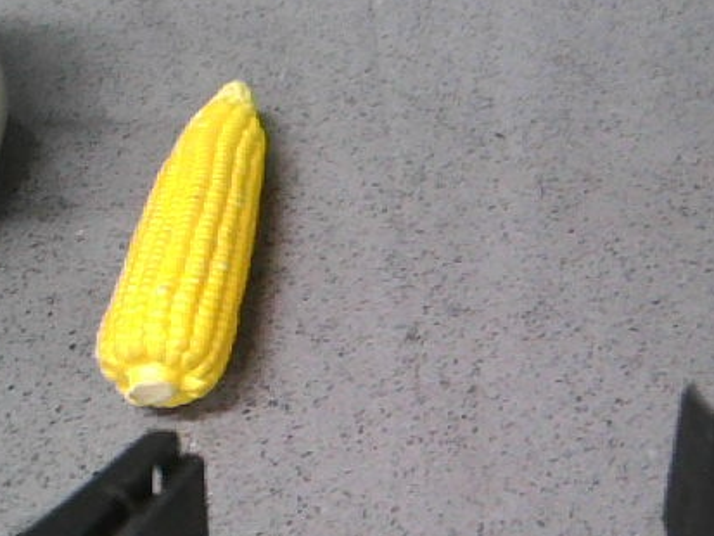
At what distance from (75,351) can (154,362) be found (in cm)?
7.1

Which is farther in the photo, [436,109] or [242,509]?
[436,109]

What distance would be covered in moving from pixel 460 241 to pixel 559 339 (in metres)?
0.07

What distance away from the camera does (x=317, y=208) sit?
41.5 cm

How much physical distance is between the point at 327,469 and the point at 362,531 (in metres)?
0.03

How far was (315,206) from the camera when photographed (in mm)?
416

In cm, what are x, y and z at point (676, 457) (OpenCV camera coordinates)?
(4.2, 2.5, 11.0)

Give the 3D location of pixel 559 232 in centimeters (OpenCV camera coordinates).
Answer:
(9.4, -1.6, 38.8)

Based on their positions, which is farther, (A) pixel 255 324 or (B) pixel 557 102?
(B) pixel 557 102

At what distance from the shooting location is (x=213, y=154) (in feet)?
1.25

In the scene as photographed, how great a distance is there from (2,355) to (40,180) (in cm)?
10.9

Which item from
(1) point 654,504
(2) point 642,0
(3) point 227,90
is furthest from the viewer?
(2) point 642,0

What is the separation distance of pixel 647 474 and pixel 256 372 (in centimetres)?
15.8

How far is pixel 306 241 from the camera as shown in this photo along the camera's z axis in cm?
40.2

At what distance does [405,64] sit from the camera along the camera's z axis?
0.48 metres

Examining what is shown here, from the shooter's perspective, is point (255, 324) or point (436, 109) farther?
point (436, 109)

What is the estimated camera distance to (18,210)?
1.424 ft

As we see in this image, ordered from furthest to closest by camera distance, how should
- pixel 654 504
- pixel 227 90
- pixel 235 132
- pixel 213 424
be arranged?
pixel 227 90 → pixel 235 132 → pixel 213 424 → pixel 654 504

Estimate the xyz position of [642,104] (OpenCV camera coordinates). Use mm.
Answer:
(151, -86, 440)

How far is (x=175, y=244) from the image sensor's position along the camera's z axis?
342 millimetres

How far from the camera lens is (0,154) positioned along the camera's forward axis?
46.3cm

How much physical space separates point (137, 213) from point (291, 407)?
0.14m

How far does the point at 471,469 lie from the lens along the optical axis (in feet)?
1.04
